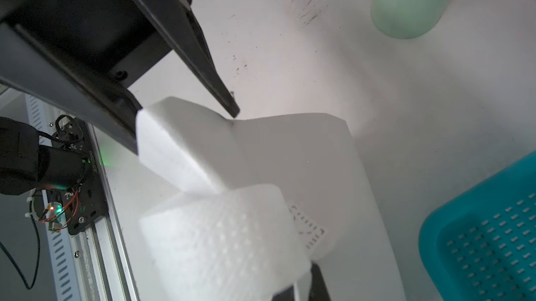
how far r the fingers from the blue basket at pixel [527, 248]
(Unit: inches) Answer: 12.5in
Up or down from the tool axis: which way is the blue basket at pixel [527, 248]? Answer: down
